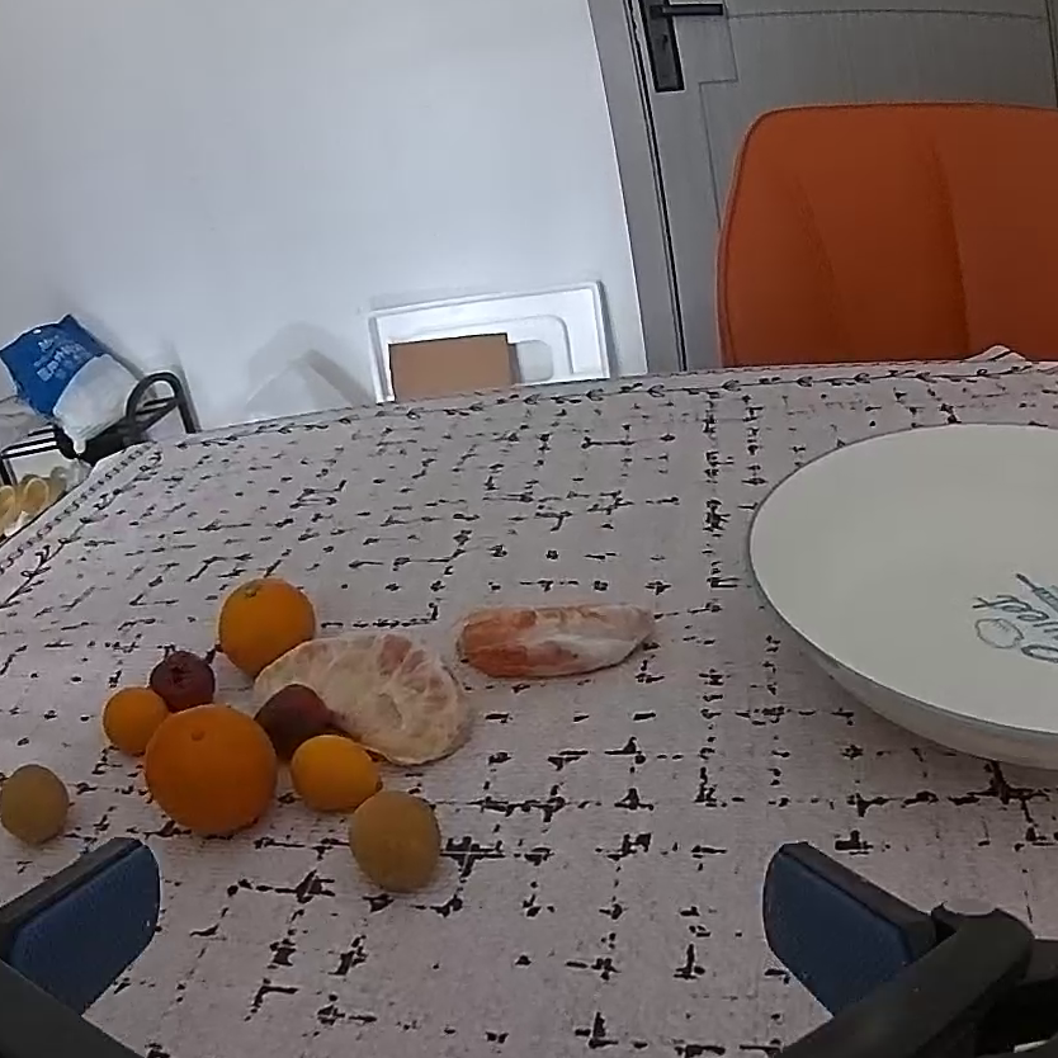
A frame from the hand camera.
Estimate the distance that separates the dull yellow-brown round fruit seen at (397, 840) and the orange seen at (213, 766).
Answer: ~6.4 centimeters
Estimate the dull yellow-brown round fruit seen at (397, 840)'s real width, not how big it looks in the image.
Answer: ~2.4 centimeters
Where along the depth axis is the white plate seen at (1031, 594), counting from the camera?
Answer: ~29.6 centimeters
